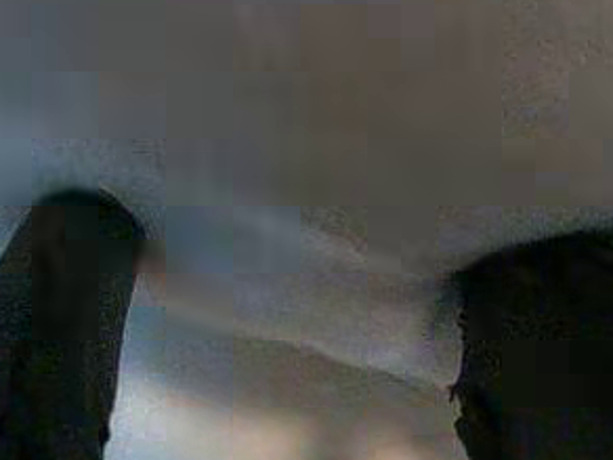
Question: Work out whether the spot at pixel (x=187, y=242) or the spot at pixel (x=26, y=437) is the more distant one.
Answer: the spot at pixel (x=187, y=242)

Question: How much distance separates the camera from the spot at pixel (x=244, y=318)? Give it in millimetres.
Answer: approximately 114 millimetres

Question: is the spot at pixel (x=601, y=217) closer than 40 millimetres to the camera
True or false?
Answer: false

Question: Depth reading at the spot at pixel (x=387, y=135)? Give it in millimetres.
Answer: approximately 72 millimetres

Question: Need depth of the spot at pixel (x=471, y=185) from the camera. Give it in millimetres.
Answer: approximately 73 millimetres

